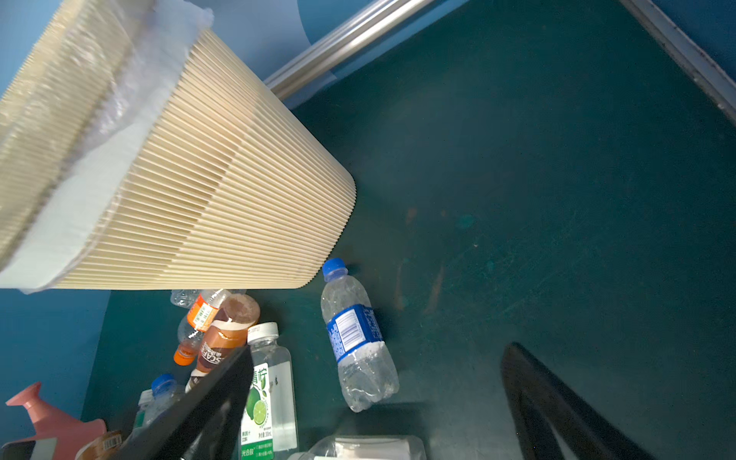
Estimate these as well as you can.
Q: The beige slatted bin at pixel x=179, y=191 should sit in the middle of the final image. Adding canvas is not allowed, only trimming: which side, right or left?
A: Right.
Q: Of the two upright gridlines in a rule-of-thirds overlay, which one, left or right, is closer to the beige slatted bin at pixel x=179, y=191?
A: Left.
